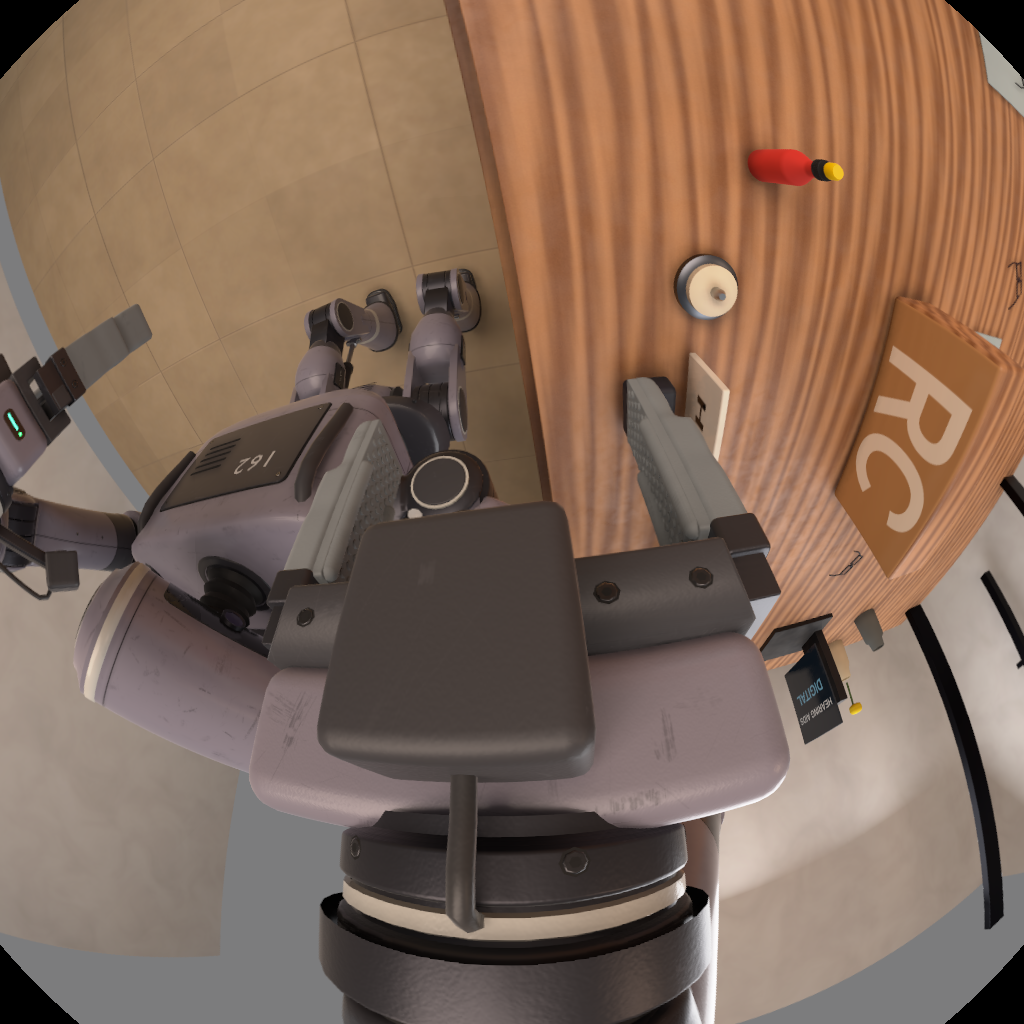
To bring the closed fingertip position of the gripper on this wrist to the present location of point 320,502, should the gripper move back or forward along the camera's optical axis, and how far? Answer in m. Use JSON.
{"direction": "back", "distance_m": 0.037}

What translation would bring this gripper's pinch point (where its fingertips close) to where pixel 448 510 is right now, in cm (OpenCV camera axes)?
(-5.5, 3.2, 20.5)

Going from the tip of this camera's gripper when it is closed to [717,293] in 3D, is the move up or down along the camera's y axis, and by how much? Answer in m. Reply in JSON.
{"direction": "up", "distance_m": 0.267}

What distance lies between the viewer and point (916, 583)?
1186 mm

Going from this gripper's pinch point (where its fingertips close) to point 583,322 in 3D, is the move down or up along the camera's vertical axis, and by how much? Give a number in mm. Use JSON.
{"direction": "up", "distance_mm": 247}

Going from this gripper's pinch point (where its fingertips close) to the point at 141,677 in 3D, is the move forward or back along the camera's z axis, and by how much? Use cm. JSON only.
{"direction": "forward", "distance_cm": 3.2}

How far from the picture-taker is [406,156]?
899 millimetres

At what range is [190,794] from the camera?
1.76m

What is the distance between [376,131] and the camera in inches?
32.32

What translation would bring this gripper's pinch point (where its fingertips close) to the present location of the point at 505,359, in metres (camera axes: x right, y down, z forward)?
(-0.022, -0.541, 1.295)

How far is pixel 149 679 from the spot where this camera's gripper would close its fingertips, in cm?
30.5

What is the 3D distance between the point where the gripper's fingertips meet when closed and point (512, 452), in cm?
162.1

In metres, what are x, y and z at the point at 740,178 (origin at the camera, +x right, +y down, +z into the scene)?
(0.321, -0.469, 0.365)

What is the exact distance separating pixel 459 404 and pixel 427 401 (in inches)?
2.42

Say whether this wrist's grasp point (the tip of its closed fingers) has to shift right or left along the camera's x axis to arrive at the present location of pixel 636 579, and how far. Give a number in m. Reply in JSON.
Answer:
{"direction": "right", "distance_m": 0.025}

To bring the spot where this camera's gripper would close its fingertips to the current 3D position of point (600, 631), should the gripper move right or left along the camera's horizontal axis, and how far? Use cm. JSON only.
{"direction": "right", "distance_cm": 1.7}

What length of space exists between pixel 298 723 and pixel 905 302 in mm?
934

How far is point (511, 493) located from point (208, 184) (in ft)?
6.29

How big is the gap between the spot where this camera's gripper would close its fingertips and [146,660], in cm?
29.9

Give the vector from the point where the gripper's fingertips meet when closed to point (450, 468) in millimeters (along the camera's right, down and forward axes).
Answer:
(-55, -7, 219)
